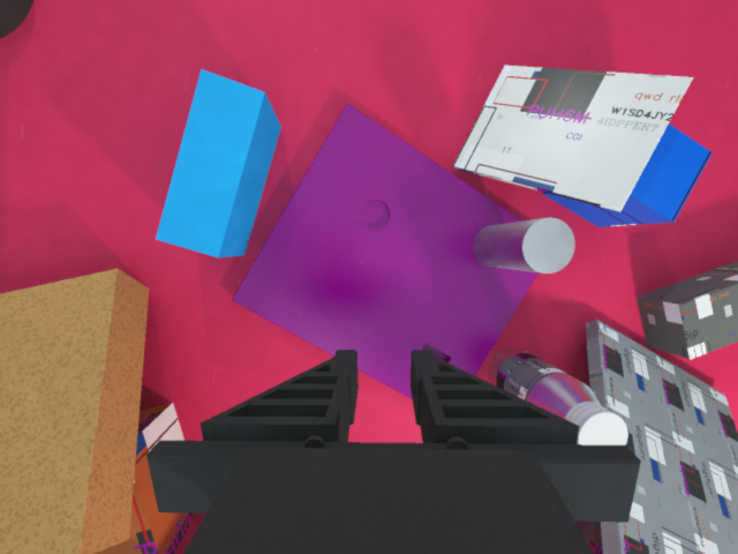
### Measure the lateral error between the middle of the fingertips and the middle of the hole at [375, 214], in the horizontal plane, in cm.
7.7 cm

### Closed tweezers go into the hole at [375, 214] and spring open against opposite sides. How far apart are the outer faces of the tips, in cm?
2.2 cm

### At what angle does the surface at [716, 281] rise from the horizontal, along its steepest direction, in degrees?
90 degrees

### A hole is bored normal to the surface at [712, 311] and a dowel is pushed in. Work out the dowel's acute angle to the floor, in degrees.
90 degrees

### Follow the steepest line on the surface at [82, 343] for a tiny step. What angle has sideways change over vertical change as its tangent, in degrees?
57 degrees

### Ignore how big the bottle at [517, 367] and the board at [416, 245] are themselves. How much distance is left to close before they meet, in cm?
1.0 cm

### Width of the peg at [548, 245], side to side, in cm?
3.3 cm

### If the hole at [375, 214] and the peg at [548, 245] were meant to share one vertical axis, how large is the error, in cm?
9.7 cm

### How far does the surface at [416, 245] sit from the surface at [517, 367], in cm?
12.0 cm

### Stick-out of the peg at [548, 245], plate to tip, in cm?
6.9 cm

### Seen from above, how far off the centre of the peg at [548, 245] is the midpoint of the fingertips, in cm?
11.6 cm

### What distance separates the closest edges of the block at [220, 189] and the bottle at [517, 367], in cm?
22.0 cm

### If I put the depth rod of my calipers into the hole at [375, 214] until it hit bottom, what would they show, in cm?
0.3 cm

